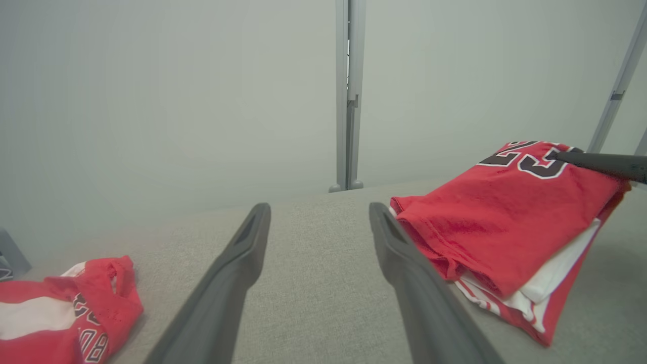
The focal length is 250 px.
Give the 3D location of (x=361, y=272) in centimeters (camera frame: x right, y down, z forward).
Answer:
(3.8, 8.1, 25.8)

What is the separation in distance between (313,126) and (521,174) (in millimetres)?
504

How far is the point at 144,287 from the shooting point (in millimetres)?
252

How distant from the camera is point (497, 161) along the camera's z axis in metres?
0.293

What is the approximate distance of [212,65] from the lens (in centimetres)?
56.0

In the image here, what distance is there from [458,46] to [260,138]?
595mm

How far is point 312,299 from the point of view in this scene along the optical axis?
23.1 centimetres

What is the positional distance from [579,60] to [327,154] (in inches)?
33.97

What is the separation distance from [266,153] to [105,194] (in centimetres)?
43.3

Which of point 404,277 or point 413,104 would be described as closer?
point 404,277

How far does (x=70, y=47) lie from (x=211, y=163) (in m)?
0.369

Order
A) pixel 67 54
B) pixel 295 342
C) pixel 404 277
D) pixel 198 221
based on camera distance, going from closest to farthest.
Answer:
1. pixel 404 277
2. pixel 295 342
3. pixel 198 221
4. pixel 67 54

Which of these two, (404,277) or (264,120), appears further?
(264,120)

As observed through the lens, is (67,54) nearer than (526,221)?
No

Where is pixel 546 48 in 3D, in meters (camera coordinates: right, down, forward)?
(0.666, -0.441, 0.706)

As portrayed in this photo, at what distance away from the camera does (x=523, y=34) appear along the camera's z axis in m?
0.675

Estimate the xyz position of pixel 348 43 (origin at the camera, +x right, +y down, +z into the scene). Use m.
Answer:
(0.058, -0.379, 0.613)

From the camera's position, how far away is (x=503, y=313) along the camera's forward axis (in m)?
0.205

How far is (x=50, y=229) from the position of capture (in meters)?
0.636

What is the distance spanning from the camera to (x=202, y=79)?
1.862 feet

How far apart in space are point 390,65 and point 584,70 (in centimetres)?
68.1

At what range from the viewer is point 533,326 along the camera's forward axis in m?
0.187

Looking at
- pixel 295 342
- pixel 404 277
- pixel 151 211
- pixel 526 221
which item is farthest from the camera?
pixel 151 211
